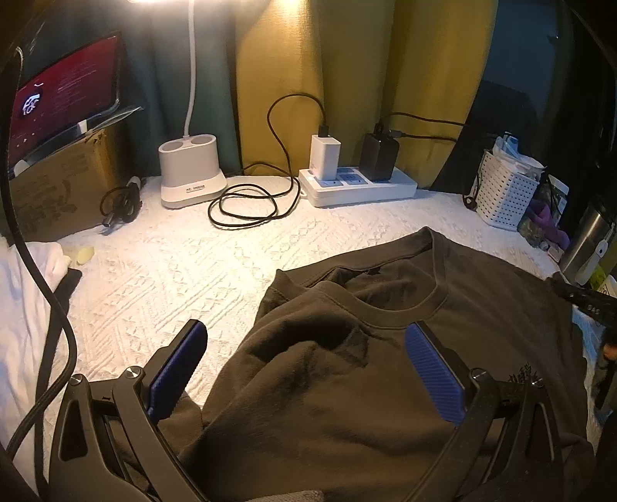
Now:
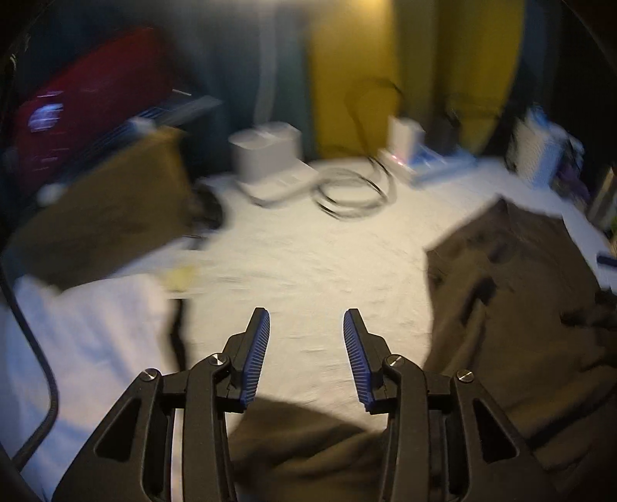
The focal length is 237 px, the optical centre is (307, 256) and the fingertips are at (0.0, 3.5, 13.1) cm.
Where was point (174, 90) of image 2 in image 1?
[120, 95]
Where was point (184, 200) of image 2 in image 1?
[106, 192]
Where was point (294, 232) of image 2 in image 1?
[174, 233]
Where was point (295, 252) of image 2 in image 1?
[163, 251]
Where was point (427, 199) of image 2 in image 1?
[328, 221]
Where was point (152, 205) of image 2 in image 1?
[81, 192]
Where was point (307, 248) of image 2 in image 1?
[175, 249]
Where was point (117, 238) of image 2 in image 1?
[57, 214]
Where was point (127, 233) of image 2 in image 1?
[64, 211]
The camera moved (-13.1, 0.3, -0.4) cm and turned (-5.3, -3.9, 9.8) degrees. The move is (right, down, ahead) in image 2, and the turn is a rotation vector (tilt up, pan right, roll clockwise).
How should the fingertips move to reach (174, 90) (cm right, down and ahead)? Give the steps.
Match in image 1: (120, 95)
Lens distortion: too large to triangulate
Depth ≈ 18.3 cm
Right of the camera ≈ -14.8 cm
Down from the camera ≈ -18.4 cm
From the fingertips = (right, down, depth) - fingertips = (-14.8, -18.4, 18.3) - (0.0, 3.5, 13.1) = (-14.8, -21.9, 5.2) cm
Between the fingers? no
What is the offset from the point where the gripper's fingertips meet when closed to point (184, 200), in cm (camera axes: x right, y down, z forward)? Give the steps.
Match in image 1: (106, 192)
Lens distortion: too large to triangulate
Depth ≈ 23.2 cm
Right of the camera ≈ -13.7 cm
Down from the camera ≈ -6.2 cm
From the fingertips = (right, down, depth) - fingertips = (-13.7, -6.2, 23.2) - (0.0, 3.5, 13.1) = (-13.7, -9.7, 10.1) cm
Between the fingers? no
